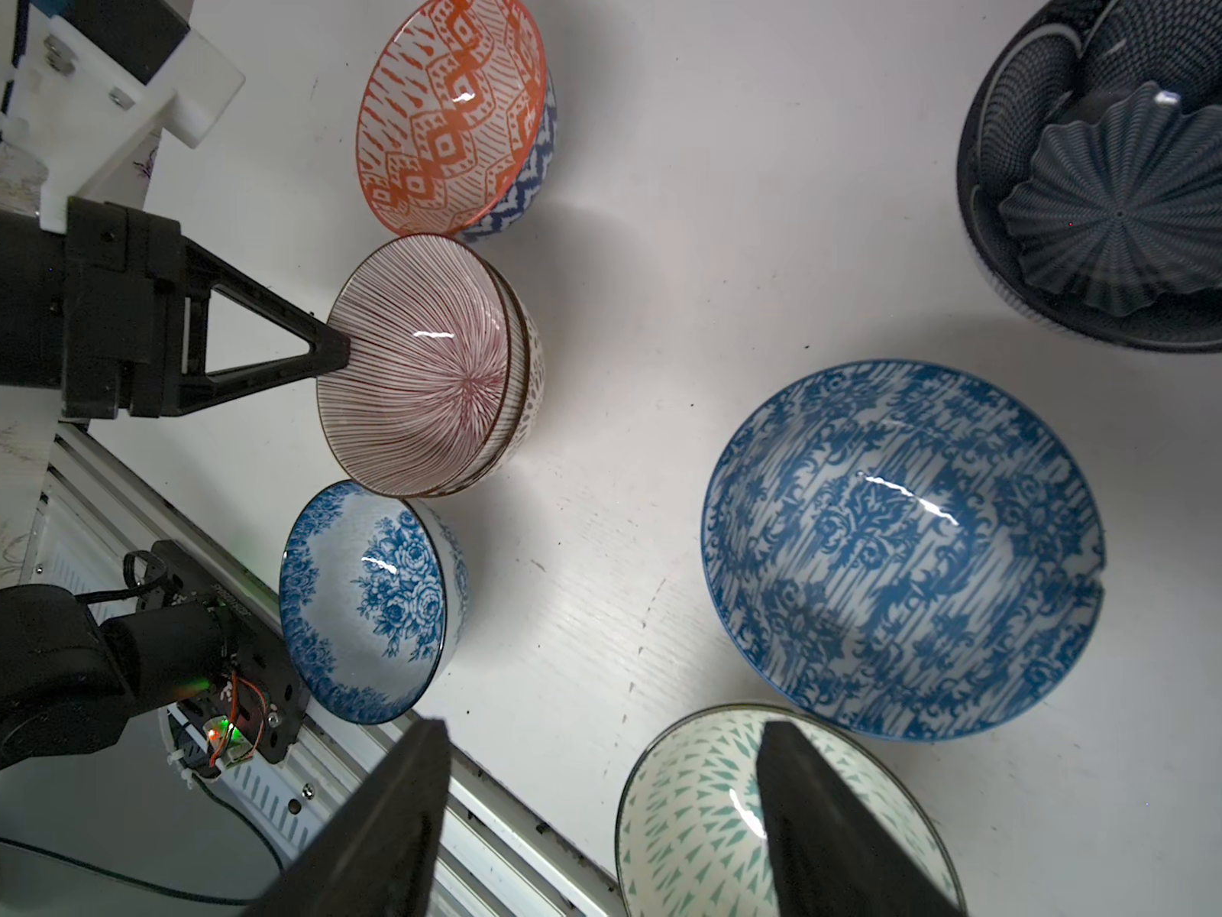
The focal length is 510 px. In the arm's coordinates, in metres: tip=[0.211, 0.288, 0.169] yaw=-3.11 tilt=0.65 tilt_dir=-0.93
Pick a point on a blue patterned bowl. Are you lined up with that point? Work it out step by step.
Blue patterned bowl: at (901, 529)
Spot straight below the gripper: (730, 588)
Error right in the image ~ 0.069 m
Error up in the image ~ 0.029 m
Image right, in the arm's axes = (cos(yaw), sin(yaw)) = (cos(-3.11), sin(-3.11)) = (-1.000, -0.032)
Image up, in the arm's axes = (-sin(yaw), cos(yaw)) = (0.032, -1.000)
Move = error right * image right + error up * image up = 0.069 * (-1.000, -0.032) + 0.029 * (0.032, -1.000) = (-0.068, -0.031) m
New position = tip + move = (0.211, 0.288) + (-0.068, -0.031) = (0.143, 0.257) m
Length of the move = sqrt((-0.068)**2 + (-0.031)**2) = 0.075 m
Lined up (within 0.02 m)? 0.075 >= 0.02, so no
